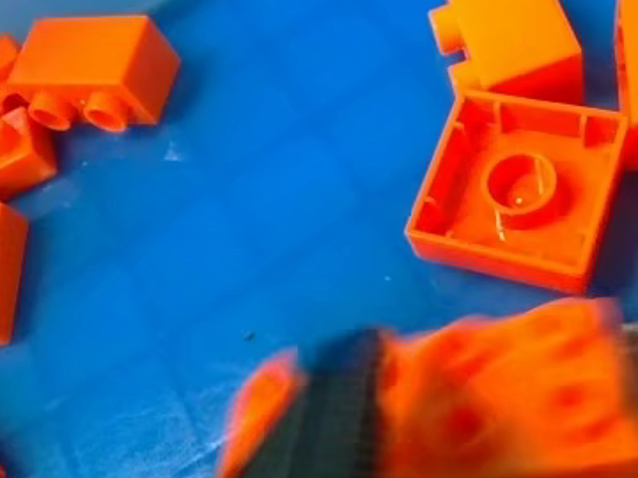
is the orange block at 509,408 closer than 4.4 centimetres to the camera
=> nope
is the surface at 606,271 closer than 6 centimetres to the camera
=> nope
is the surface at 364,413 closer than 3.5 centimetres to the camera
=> nope
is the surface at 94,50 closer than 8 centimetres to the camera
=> nope
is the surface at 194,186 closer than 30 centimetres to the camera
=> yep
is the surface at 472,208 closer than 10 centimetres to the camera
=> nope
